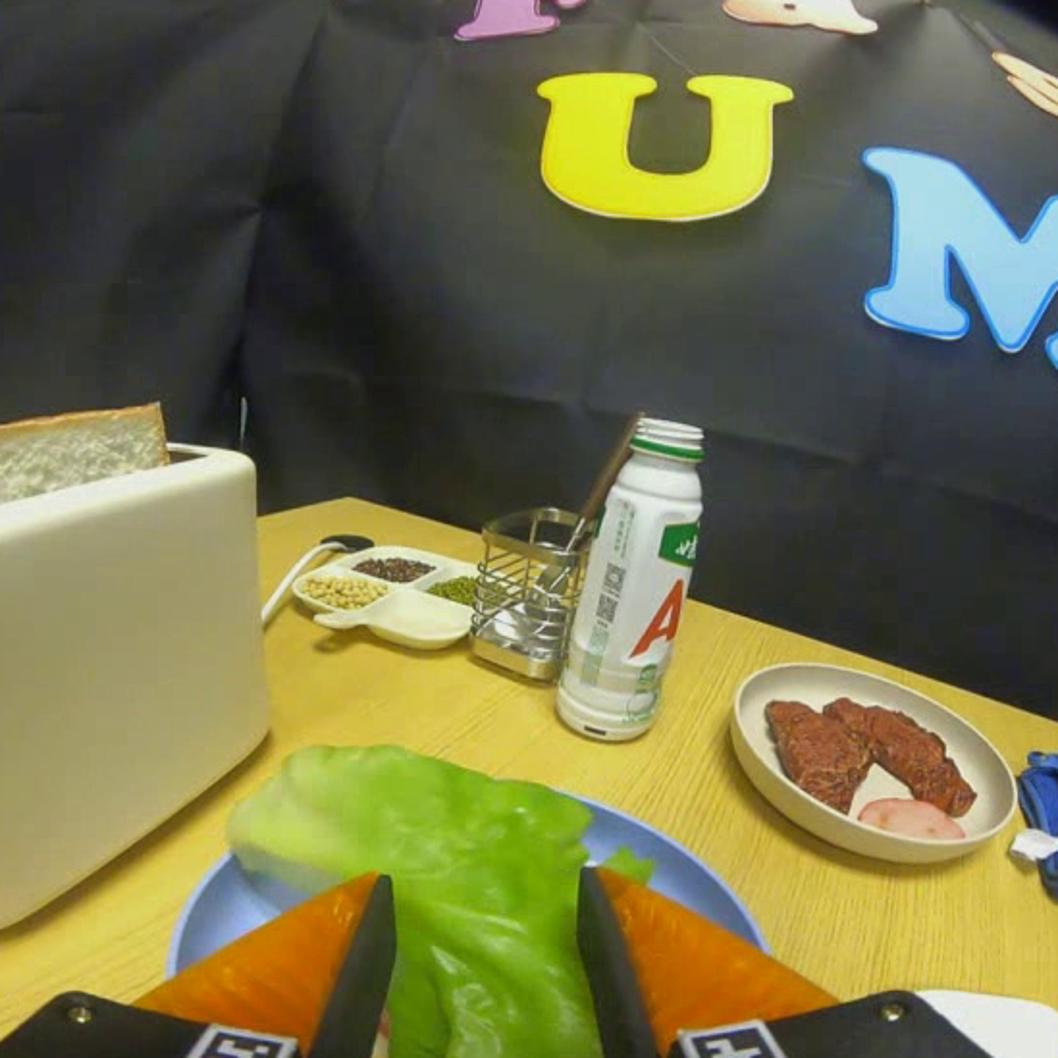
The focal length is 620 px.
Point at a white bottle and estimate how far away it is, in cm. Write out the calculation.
Position in the image: (631, 579)
Edges: (580, 570), (687, 589)
Span in pixels = sqrt((687 - 580)**2 + (589 - 570)**2) = 109 px
Actual span ~ 5.9 cm
Distance = focal length * actual span / span in pixels = 620 * 5.9 / 109 = 33.6 cm
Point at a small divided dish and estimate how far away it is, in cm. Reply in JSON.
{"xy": [388, 604], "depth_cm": 47.1}
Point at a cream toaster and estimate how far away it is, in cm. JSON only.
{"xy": [4, 702], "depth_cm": 15.1}
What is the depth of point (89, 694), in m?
0.19
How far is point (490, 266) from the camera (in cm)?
61.1
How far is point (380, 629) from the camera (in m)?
0.44
